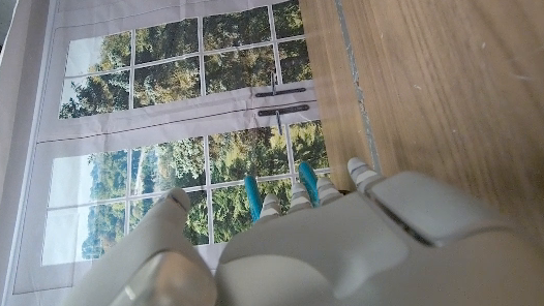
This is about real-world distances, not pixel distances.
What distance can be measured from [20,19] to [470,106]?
1.08m

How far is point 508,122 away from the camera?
0.11 meters

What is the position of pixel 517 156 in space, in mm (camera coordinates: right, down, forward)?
(109, 1, 107)

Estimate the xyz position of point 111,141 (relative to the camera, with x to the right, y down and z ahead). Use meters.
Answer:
(-0.412, -0.028, 0.570)

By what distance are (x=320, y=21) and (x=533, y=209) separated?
1.325 feet

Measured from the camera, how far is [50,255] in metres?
0.51

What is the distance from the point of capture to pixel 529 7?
94mm

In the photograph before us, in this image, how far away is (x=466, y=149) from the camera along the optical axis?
0.13m

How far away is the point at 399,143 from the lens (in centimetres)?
20.6

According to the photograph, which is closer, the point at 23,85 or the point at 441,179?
the point at 441,179

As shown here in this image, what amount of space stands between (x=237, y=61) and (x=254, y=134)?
7.67 inches

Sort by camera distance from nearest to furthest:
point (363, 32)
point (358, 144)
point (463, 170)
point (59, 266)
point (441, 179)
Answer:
1. point (463, 170)
2. point (441, 179)
3. point (363, 32)
4. point (358, 144)
5. point (59, 266)

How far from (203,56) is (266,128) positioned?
259 millimetres

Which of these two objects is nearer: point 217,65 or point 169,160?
point 169,160

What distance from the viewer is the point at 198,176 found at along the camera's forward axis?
536 mm

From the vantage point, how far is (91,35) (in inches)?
25.81

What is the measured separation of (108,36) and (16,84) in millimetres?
278

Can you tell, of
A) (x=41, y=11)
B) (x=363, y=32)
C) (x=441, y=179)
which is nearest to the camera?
(x=441, y=179)

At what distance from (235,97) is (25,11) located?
72.3 centimetres

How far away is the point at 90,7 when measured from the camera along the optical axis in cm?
68.3

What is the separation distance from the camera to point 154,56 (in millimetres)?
623

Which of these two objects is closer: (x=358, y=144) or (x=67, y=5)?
(x=358, y=144)

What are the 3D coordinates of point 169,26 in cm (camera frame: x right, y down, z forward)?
(-29.4, -33.2, 64.3)
